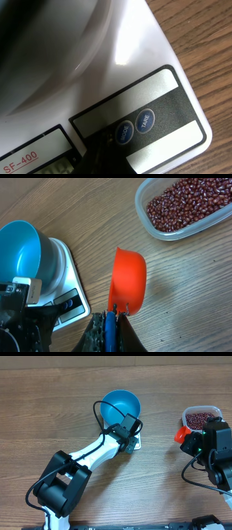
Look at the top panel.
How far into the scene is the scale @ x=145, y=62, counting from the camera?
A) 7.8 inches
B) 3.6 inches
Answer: B
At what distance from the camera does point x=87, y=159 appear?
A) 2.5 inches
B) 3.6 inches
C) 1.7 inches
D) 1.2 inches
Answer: A
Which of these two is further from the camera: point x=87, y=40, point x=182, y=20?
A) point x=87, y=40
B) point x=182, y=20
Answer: B
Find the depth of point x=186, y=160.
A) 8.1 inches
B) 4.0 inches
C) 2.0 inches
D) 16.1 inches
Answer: B
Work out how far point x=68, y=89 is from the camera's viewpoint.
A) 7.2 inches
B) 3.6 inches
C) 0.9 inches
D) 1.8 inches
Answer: B
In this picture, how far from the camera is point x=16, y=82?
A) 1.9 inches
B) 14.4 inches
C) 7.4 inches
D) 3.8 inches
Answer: D
